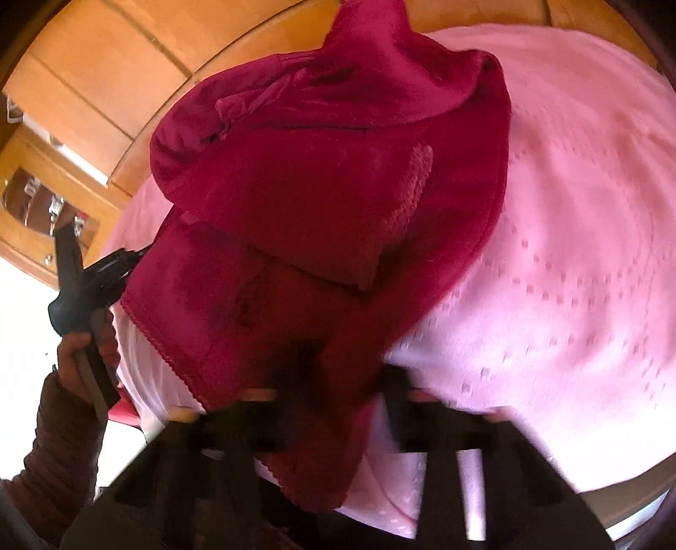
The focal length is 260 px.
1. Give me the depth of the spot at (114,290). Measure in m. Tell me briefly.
I'd estimate 0.254 meters.
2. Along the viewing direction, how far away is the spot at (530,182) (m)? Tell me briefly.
Estimated at 0.132 meters.
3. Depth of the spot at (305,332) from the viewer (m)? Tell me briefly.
I'd estimate 0.127 meters.
